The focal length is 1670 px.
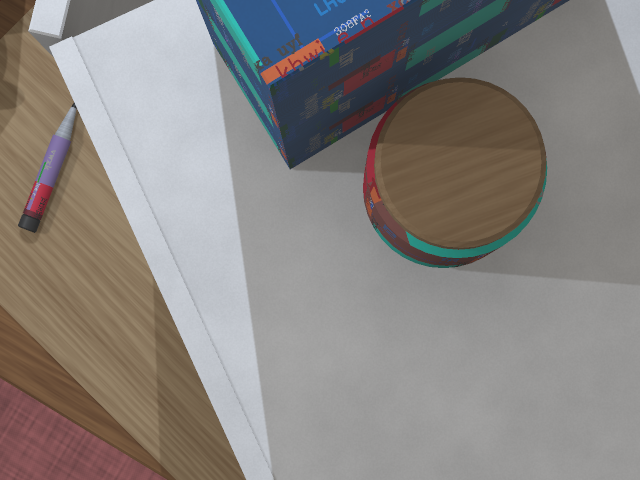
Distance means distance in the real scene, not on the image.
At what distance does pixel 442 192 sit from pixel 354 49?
0.342ft

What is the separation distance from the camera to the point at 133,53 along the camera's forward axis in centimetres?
69.0

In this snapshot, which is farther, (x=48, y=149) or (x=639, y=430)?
(x=48, y=149)

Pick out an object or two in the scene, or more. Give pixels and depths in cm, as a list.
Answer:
- marker (48, 174): 112.3 cm

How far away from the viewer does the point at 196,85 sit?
689 mm

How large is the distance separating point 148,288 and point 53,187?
0.308 ft

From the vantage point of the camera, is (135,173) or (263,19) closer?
(263,19)

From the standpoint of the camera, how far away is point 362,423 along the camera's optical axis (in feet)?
2.229

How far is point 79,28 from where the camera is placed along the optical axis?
0.725m

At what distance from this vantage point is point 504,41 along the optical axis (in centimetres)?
68.9

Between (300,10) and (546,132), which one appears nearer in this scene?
(300,10)

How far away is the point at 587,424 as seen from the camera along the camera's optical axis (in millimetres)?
678

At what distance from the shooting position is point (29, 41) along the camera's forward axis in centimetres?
114.2

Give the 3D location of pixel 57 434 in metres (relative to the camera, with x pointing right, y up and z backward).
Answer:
(-0.286, -0.212, -1.817)

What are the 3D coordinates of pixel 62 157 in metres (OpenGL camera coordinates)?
(-0.174, 0.056, -1.126)

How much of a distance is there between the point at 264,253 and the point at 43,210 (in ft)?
1.548

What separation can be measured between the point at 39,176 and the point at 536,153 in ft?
1.976

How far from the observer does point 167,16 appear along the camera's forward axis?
69.1cm
